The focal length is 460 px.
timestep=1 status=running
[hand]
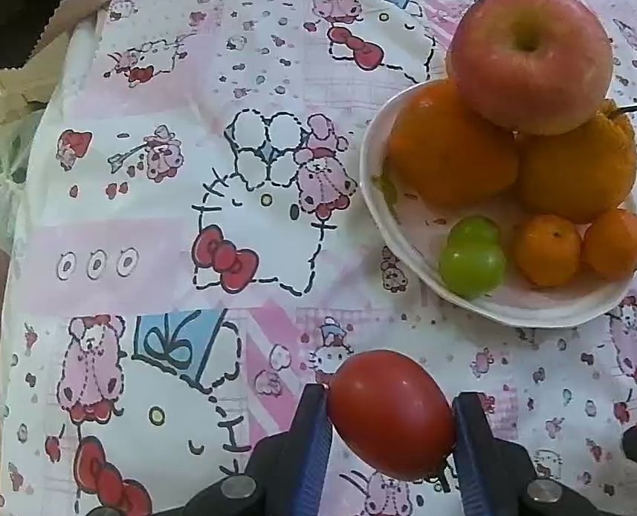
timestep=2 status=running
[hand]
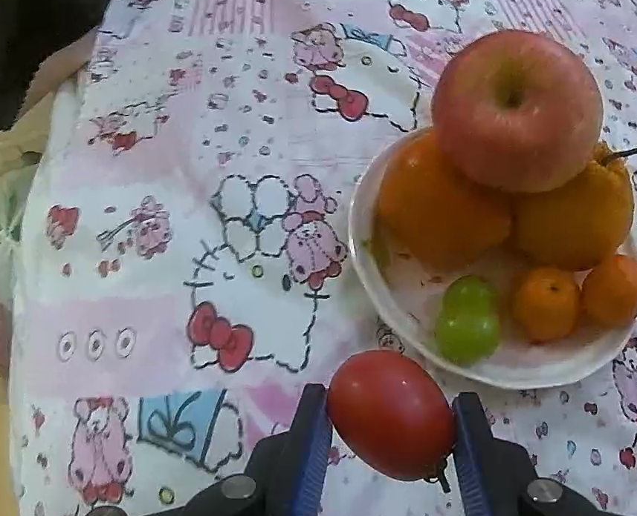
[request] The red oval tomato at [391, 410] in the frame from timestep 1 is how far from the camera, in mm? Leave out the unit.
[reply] 105
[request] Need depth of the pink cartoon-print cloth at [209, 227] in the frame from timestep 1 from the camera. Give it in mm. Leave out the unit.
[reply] 267
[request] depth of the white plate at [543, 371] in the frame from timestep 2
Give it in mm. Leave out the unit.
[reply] 224
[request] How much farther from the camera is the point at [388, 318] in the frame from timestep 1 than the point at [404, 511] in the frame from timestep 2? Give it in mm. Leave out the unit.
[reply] 39
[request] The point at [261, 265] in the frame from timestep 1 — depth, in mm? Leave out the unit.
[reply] 257
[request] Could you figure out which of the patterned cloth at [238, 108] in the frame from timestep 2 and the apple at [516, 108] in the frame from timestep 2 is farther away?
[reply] patterned cloth
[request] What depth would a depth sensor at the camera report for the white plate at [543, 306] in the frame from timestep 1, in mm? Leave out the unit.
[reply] 243
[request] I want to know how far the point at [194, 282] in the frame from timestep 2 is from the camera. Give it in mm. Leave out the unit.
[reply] 271
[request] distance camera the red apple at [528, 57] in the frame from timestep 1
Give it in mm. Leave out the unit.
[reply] 179
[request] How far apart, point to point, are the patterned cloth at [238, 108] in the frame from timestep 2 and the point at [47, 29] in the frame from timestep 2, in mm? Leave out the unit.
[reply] 233
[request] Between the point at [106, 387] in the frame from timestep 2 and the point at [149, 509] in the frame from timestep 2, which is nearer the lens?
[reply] point at [149, 509] in the frame from timestep 2
